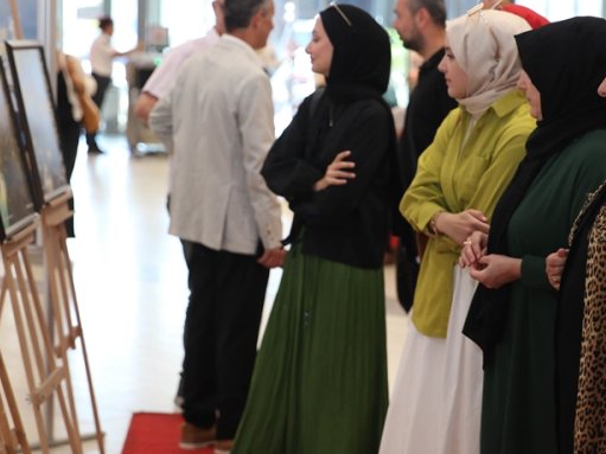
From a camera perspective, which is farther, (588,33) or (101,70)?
(101,70)

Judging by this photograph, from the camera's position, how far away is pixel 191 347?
5.22 metres

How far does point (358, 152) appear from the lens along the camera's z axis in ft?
14.0

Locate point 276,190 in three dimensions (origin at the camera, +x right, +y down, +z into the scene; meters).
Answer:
(-0.08, -0.12, 4.40)

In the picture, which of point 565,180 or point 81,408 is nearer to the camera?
point 565,180

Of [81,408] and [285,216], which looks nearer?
[81,408]

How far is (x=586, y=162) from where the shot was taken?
10.4 feet

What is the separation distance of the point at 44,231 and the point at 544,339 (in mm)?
2056

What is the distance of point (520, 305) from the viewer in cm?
332

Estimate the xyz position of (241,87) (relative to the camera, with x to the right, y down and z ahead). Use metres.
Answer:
(-0.22, -0.51, 4.97)

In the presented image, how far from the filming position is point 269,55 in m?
12.6

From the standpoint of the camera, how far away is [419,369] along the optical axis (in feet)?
12.4

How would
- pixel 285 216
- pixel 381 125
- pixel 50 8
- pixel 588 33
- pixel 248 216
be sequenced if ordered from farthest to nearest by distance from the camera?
pixel 285 216 → pixel 50 8 → pixel 248 216 → pixel 381 125 → pixel 588 33

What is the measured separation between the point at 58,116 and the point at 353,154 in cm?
292

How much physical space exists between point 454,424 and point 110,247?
7228 millimetres

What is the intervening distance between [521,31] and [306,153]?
105 centimetres

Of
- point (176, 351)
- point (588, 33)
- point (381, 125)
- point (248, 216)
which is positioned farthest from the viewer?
point (176, 351)

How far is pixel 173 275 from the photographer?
9438mm

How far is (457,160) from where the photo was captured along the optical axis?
146 inches

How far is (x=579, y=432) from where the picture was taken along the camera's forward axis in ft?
9.00

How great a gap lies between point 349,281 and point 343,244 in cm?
12

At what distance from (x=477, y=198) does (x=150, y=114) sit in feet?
7.19

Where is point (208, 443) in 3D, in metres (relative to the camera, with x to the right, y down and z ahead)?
(-0.37, 0.84, 5.30)
